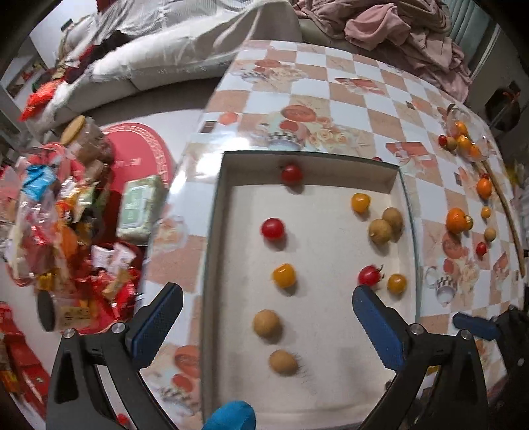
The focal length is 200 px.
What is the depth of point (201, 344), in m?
0.148
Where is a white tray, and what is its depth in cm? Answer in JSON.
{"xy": [339, 382], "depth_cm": 15.7}
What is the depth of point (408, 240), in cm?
18.3
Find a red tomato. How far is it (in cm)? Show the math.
Location: (272, 229)
Edge pixels: (260, 229), (284, 229)
Size in pixels = 284 - 260 = 24 px
Real size ≈ 2.3 cm
Distance from the camera = focal length × real size / size in pixels = 200 × 2.3 / 24 = 19.2 cm
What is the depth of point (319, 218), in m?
0.215
